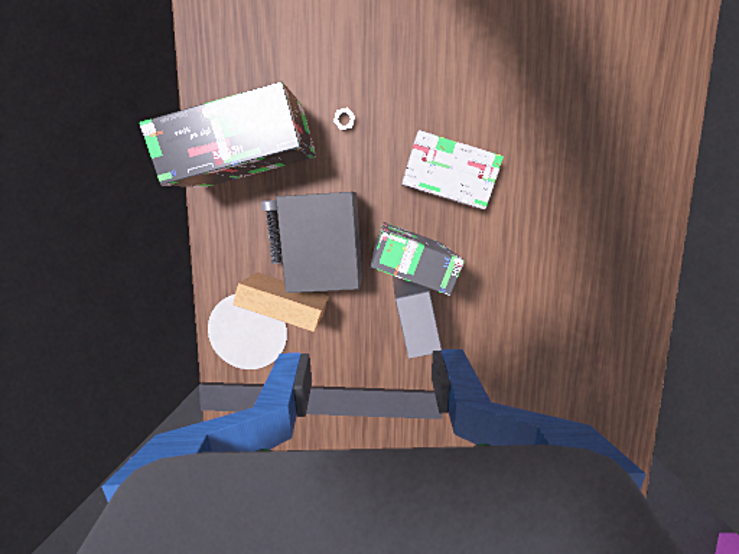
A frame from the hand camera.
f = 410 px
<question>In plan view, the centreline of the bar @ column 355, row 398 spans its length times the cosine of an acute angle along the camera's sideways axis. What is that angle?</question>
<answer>about 1 deg</answer>
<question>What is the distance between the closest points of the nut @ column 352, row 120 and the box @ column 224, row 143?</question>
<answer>about 2.8 centimeters</answer>
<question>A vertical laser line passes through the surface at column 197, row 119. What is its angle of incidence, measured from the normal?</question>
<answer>about 0 deg</answer>
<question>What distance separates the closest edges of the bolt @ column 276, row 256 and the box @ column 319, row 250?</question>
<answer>about 1.1 centimeters</answer>
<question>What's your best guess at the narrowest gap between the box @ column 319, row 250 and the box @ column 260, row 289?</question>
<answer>about 0.5 centimeters</answer>
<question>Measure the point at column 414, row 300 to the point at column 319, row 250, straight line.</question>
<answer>about 10.6 centimeters</answer>
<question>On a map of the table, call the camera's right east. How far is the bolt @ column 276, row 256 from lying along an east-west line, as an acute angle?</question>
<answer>about 85 deg</answer>
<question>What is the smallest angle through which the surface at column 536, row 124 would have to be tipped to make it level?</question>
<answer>about 0 deg</answer>
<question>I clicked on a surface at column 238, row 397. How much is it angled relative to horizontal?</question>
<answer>about 0 deg</answer>
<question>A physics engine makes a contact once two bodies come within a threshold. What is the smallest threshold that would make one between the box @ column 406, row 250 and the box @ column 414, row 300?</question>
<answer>about 0.6 centimeters</answer>
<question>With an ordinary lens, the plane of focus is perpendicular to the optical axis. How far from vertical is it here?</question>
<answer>about 79 deg</answer>
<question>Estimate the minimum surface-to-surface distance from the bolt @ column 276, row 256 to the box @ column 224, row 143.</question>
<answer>about 3.0 centimeters</answer>
